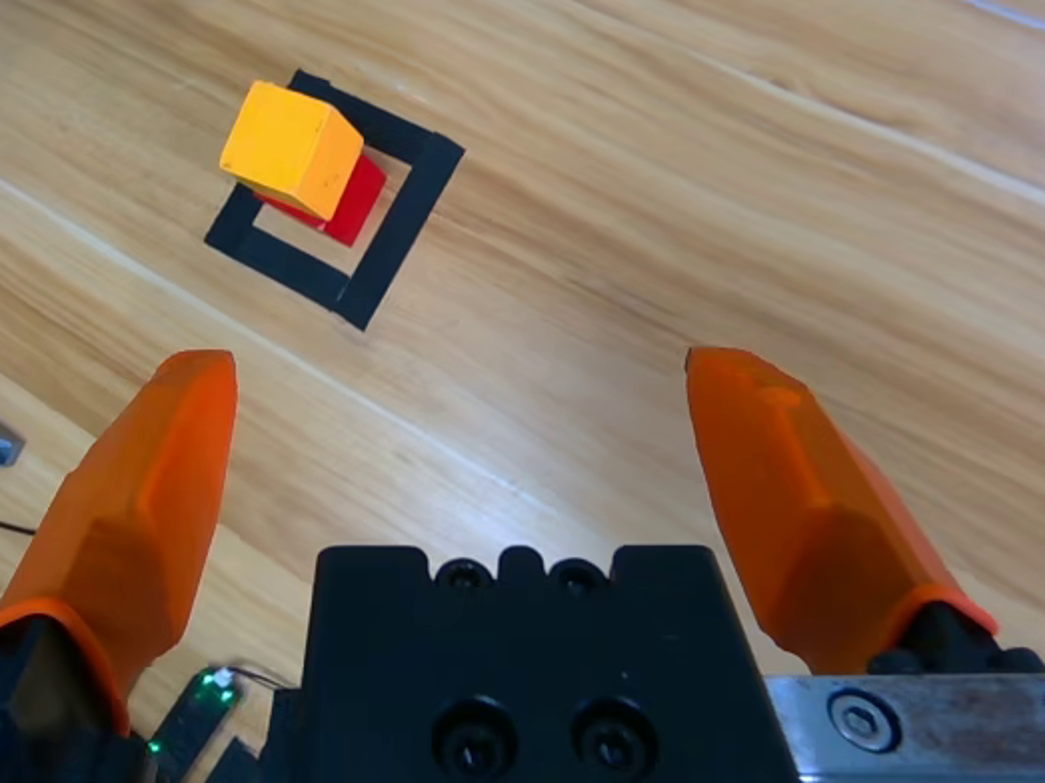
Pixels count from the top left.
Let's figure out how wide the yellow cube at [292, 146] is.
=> It's about 5 centimeters across.
